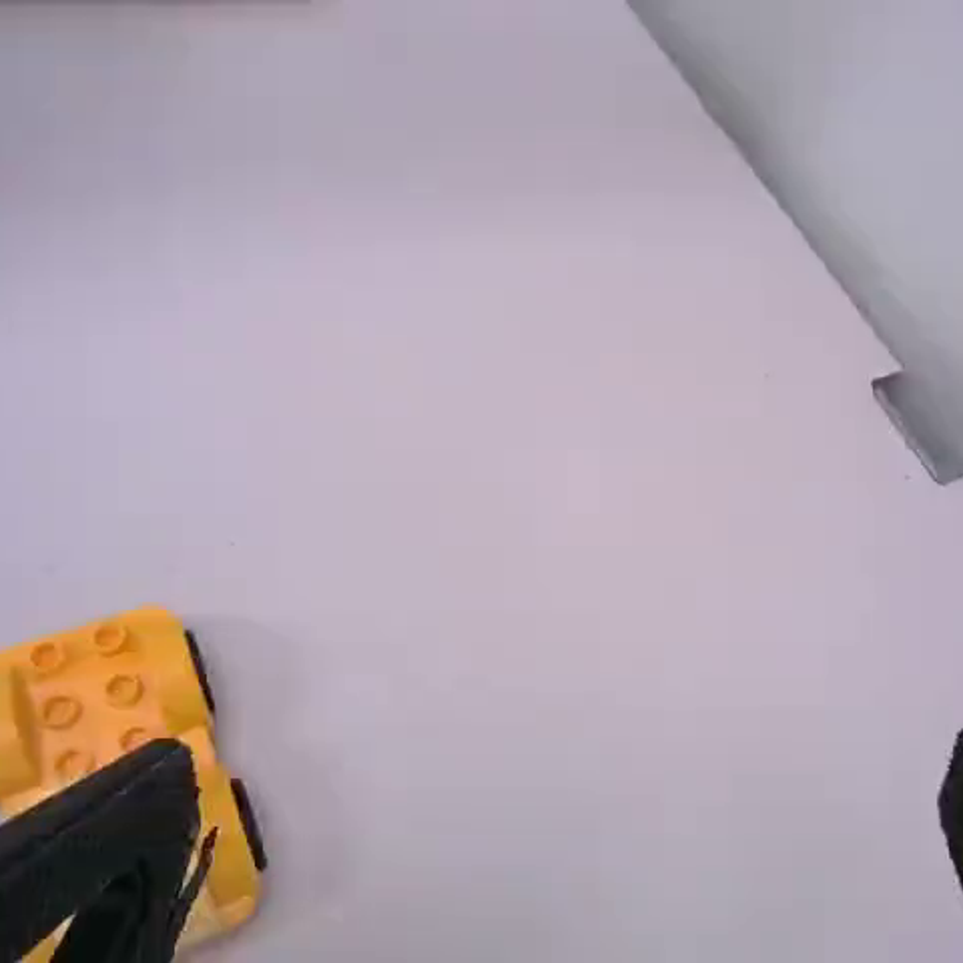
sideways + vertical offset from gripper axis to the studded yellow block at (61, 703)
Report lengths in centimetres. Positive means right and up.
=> -14.2, -7.4
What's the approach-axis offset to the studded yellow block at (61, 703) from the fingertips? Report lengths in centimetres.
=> 9.7
